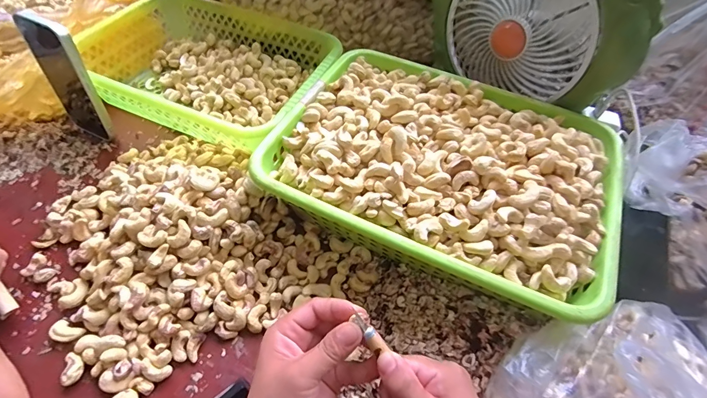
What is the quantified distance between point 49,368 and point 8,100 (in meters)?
0.347

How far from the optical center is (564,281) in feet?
0.994

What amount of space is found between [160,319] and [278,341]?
143 millimetres

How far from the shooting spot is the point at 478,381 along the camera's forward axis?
31.4cm

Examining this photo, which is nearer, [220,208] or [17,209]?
[220,208]

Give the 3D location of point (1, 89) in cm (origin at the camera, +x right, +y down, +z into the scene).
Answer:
(-43.6, -13.6, 45.0)

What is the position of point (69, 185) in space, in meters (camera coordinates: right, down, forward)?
(-0.351, -0.016, 0.449)

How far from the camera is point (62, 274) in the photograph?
384 mm

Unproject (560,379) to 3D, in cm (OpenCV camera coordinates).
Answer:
(16.2, 14.1, 28.3)

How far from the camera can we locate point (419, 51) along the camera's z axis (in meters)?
0.614

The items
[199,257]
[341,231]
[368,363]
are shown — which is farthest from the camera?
[341,231]

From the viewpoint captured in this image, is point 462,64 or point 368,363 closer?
point 368,363

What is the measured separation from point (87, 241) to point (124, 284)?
96mm

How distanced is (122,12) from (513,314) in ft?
2.196

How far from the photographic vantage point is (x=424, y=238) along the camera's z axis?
0.316 meters

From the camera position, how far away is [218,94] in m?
0.527

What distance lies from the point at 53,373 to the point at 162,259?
0.135 meters

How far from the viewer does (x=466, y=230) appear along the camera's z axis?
324mm

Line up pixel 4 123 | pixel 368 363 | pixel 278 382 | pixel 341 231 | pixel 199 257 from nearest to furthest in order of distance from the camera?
pixel 278 382 → pixel 368 363 → pixel 199 257 → pixel 341 231 → pixel 4 123

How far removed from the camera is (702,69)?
1.635 ft

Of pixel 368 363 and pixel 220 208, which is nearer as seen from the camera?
pixel 368 363

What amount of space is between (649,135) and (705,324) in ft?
0.651

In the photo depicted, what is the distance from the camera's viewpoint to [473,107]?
0.425 m
